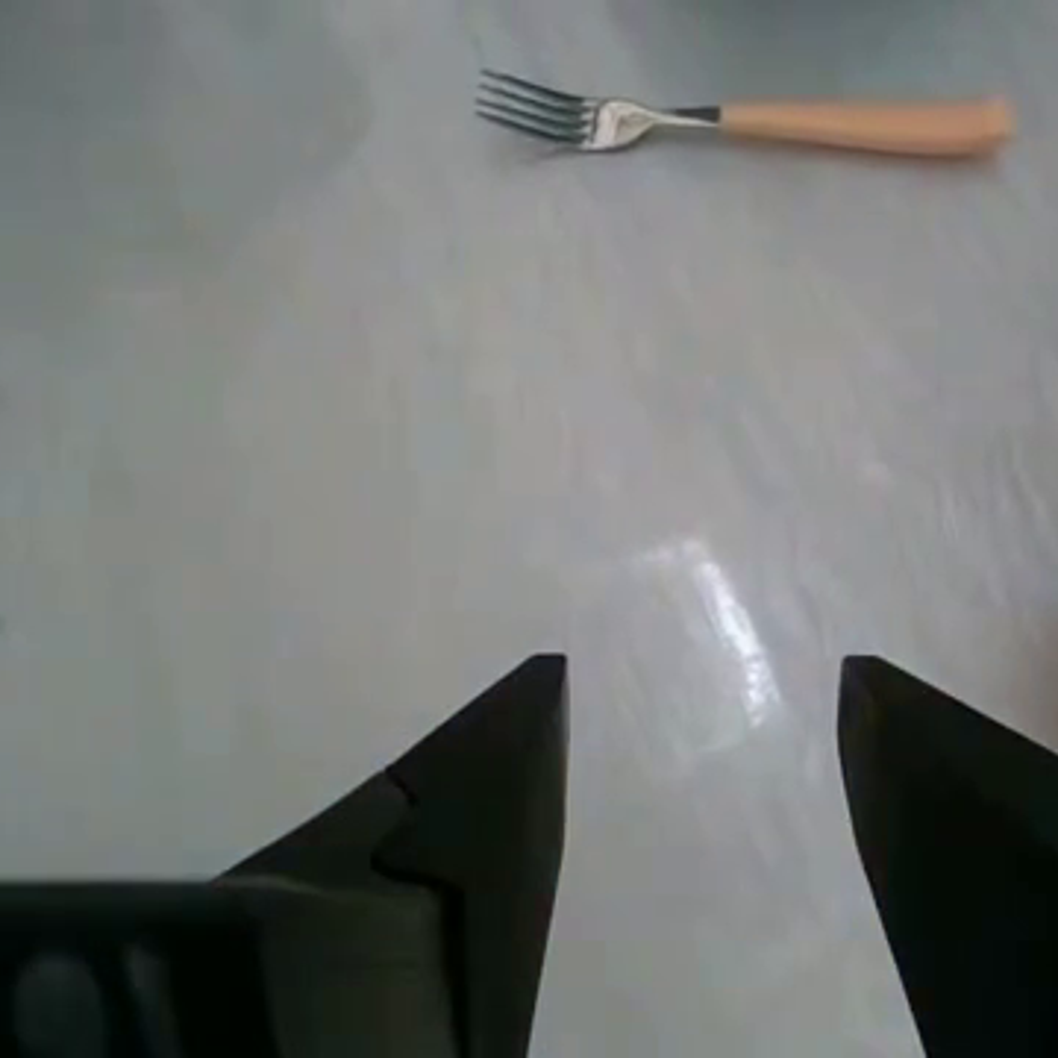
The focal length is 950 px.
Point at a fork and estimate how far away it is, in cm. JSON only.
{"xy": [947, 130], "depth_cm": 36.3}
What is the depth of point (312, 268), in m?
0.35
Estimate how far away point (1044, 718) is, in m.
0.31
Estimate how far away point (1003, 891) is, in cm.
7.1
